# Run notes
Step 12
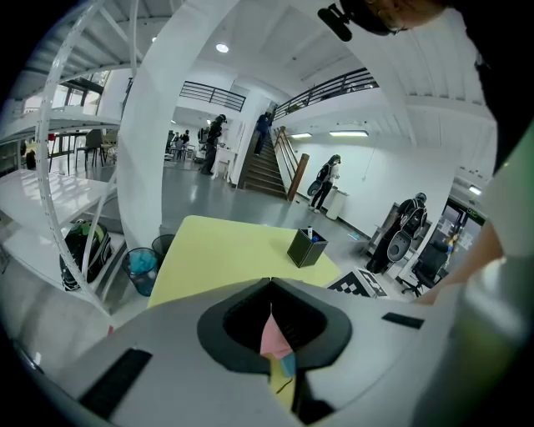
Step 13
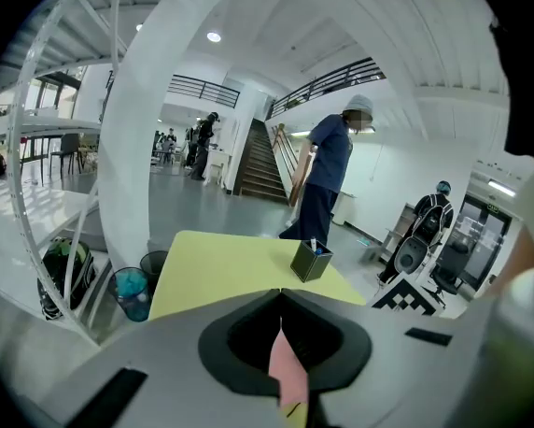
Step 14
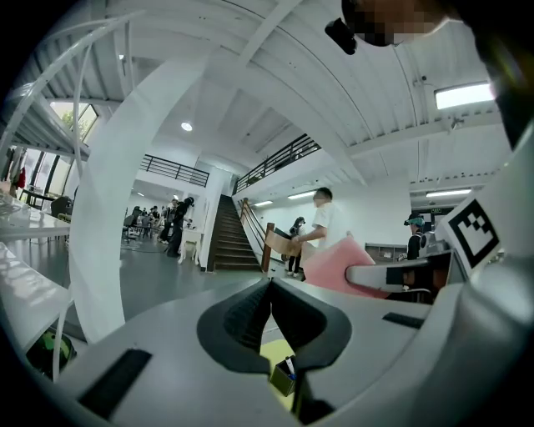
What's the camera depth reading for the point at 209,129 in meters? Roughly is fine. around 4.9 meters
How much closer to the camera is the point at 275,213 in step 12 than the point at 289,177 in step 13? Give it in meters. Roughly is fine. 1.5 meters
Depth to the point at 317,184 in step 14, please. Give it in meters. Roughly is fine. around 3.4 meters
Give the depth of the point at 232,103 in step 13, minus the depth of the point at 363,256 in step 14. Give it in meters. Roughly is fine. 4.7 meters
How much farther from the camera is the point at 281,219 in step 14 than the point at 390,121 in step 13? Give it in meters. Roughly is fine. 2.5 meters
